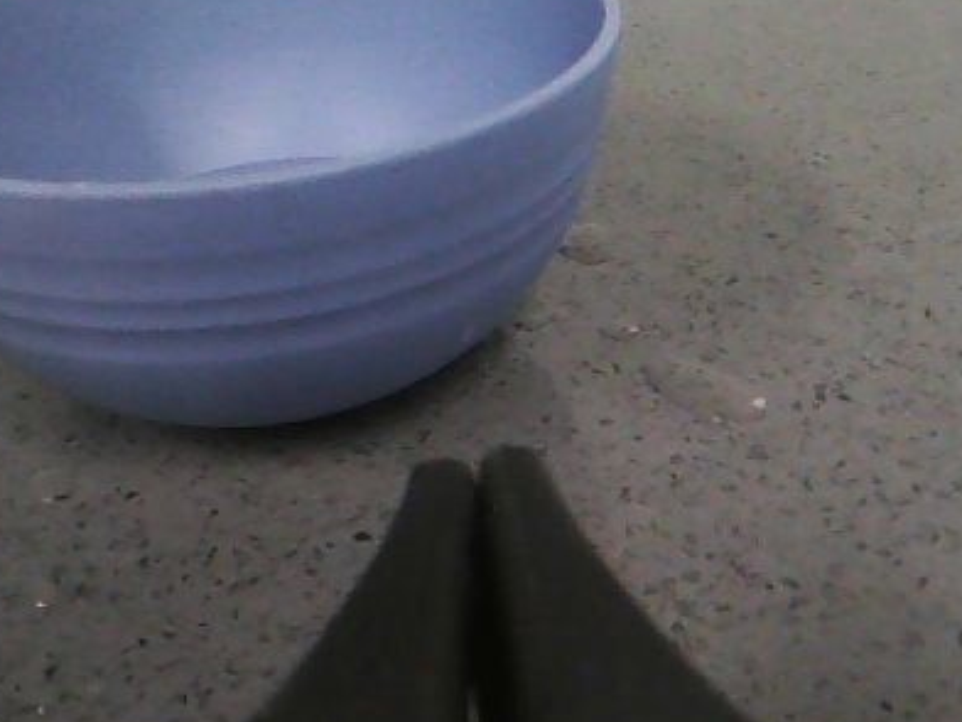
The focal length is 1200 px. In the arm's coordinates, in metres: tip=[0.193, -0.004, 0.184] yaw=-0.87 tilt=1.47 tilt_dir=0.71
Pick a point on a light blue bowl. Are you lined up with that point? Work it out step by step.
Light blue bowl: pixel (231, 155)
Where the gripper would land, going straight down: below the image
Gap right in the image ≈ -0.067 m
Gap up in the image ≈ 0.197 m
Image right, in the arm's axes = (cos(yaw), sin(yaw)) = (cos(-0.87), sin(-0.87)) = (0.645, -0.764)
Image up, in the arm's axes = (-sin(yaw), cos(yaw)) = (0.764, 0.645)
Move = gap right × image right + gap up × image up = -0.067 × (0.645, -0.764) + 0.197 × (0.764, 0.645) = (0.107, 0.178) m
Goal = tip + move = (0.193, -0.004) + (0.107, 0.178) = (0.300, 0.174) m
Distance to move = √(0.107² + 0.178²) = 0.208 m
Lined up (within 0.02 m)? 0.208 ≥ 0.02, so no
